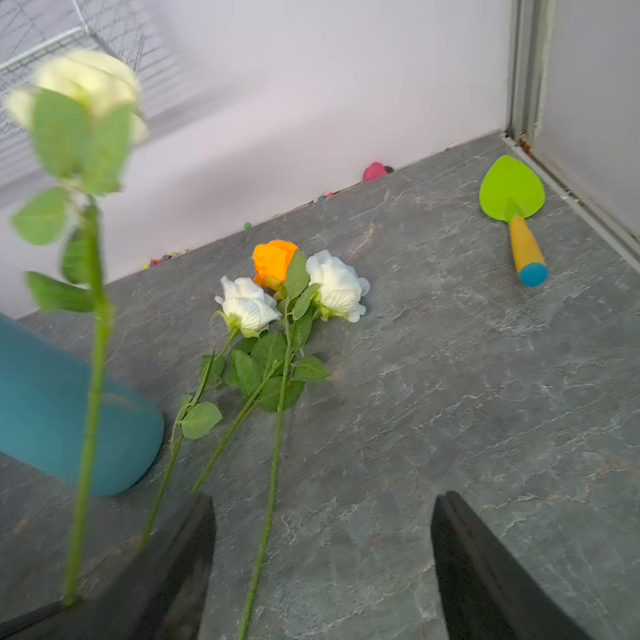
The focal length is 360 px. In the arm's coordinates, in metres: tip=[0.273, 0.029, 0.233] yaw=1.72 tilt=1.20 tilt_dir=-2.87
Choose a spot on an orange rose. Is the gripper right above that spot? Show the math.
Orange rose: pixel (273, 260)
Going straight down, the gripper lands at: (416, 600)
Error right in the picture ~ -0.113 m
Error up in the picture ~ 0.311 m
Picture right, in the arm's axes = (cos(yaw), sin(yaw)) = (cos(1.72), sin(1.72)) = (-0.149, 0.989)
Picture up, in the arm's axes = (-sin(yaw), cos(yaw)) = (-0.989, -0.149)
Move = error right * picture right + error up * picture up = -0.113 * (-0.149, 0.989) + 0.311 * (-0.989, -0.149) = (-0.291, -0.158) m
Goal = tip + move = (0.273, 0.029) + (-0.291, -0.158) = (-0.018, -0.129) m
Length of the move = sqrt((-0.291)**2 + (-0.158)**2) = 0.331 m
Lined up (within 0.02 m)? 0.331 >= 0.02, so no
